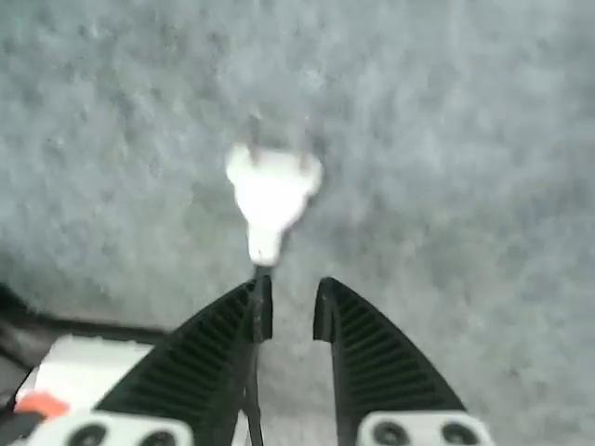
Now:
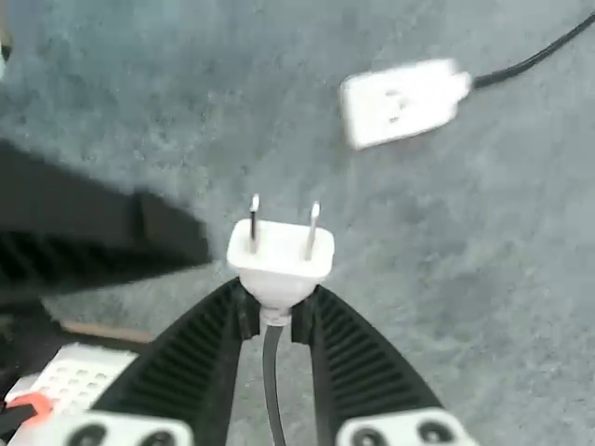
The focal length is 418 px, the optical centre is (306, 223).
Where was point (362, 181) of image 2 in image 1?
[475, 23]
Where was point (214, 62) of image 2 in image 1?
out of view
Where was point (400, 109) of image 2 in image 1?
out of view
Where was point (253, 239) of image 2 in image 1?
moved
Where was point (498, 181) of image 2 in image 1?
out of view
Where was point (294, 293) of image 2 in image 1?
moved
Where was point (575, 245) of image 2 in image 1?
out of view
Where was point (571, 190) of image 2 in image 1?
out of view
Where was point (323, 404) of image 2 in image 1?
on the gripper
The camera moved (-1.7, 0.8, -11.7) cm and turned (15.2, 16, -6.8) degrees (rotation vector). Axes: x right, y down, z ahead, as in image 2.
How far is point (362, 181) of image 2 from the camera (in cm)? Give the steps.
In image 1: (475, 23)
Lens distortion: small
With the camera's turn undone = (475, 23) rotated by (-15.2, -16, 6.8) degrees = (355, 167)
Shift in y = 167 - 181 = -14 px
Pixels from centre = 167 - 223 = -56 px
Depth = (focal length * move down - pixels from centre * move ahead) / shift = (418 * 0.8 - (-56) * (-11.7)) / (-14) = (334.4 - 655.2) / (-14) = -320.8 / (-14) = 22.9 cm
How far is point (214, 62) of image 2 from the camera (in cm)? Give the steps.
In image 1: out of view, so can't triangulate
Depth ≈ 19.8 cm
